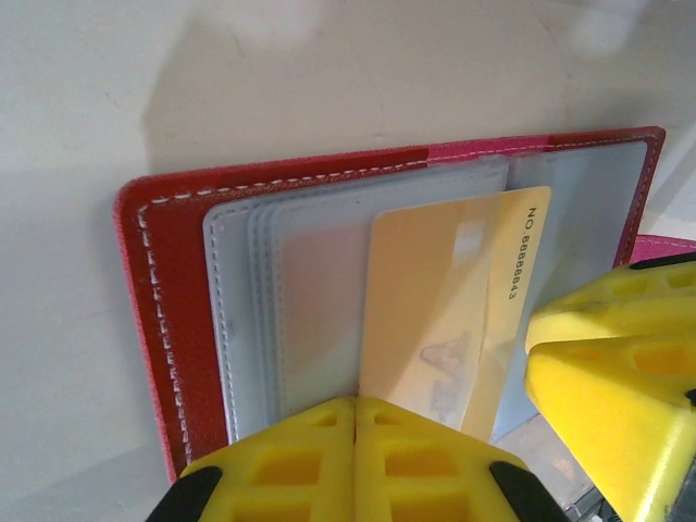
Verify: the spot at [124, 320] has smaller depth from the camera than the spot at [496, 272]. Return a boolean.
true
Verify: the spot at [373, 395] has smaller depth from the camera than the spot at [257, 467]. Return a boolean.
false
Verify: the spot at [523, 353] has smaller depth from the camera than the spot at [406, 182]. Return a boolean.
false
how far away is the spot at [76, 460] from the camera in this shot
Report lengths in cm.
7.2 cm
